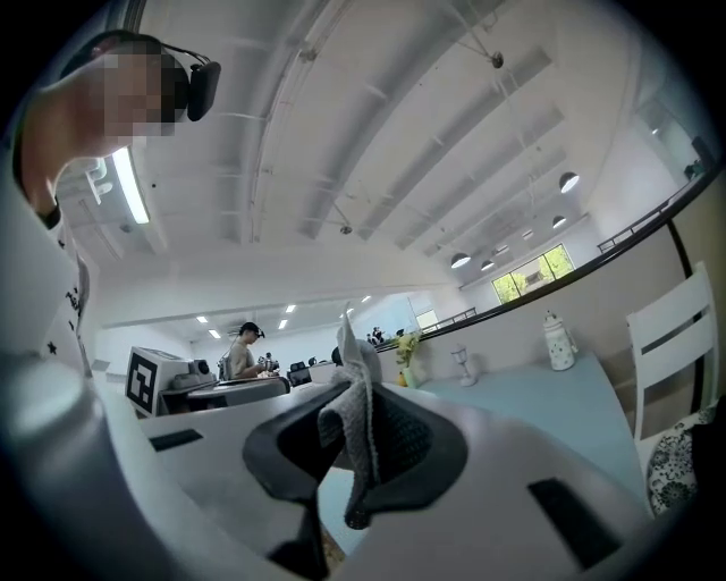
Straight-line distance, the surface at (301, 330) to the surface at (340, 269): 330.8 cm.
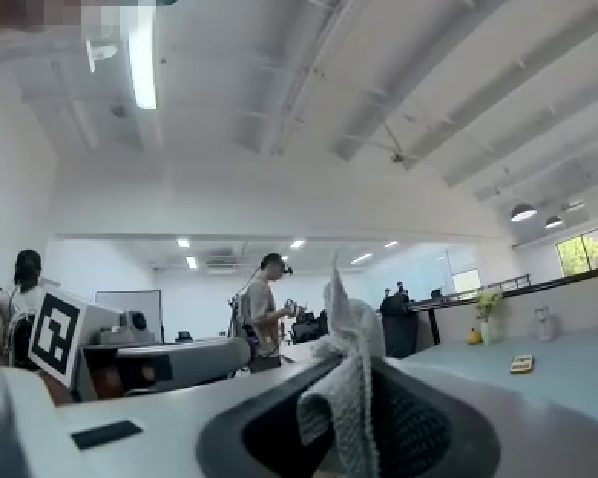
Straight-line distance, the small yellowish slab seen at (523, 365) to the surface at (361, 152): 349.4 cm.
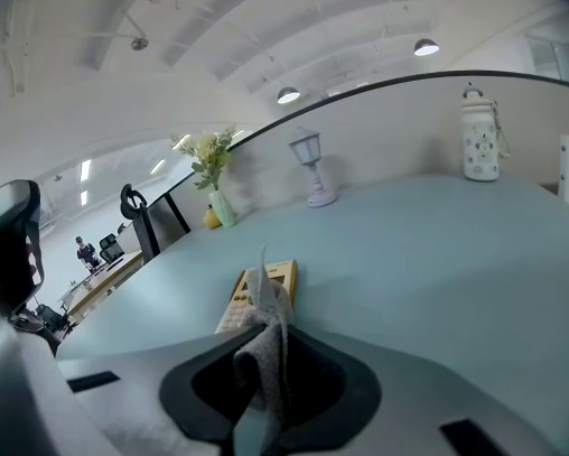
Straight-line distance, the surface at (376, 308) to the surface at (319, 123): 45.7 cm.
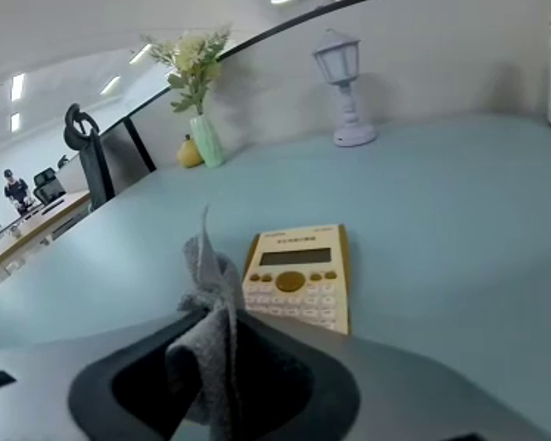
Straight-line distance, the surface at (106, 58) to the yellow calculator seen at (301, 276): 507.4 cm.
